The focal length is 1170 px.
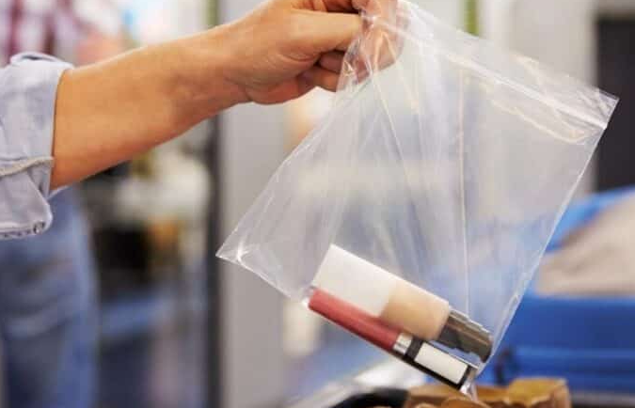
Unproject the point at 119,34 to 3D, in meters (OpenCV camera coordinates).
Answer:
(-0.35, -0.30, 2.11)

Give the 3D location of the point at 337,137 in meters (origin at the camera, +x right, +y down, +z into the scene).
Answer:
(0.01, -0.04, 0.70)

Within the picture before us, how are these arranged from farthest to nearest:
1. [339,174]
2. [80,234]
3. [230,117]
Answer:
[230,117]
[80,234]
[339,174]

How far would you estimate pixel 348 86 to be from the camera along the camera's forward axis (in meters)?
0.71

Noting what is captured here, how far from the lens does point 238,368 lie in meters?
3.47

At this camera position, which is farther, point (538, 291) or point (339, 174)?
point (538, 291)

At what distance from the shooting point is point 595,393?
0.99 metres

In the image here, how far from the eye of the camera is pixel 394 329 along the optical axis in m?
0.62

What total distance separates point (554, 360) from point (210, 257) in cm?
235

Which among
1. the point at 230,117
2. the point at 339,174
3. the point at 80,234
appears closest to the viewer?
the point at 339,174

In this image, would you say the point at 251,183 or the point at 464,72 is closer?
the point at 464,72

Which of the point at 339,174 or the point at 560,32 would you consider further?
the point at 560,32

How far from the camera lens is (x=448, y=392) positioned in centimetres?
82

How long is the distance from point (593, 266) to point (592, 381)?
0.13m

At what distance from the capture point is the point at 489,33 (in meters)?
2.99

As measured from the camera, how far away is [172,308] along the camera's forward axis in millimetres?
5585

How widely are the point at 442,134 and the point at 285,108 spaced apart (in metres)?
2.97

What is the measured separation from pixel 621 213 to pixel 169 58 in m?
0.73

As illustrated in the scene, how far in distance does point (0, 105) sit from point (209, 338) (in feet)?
9.06

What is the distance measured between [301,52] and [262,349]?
2837 millimetres

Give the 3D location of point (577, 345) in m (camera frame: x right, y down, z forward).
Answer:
(0.26, 0.14, 1.16)

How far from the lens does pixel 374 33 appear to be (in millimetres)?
724

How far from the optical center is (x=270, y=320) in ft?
11.6
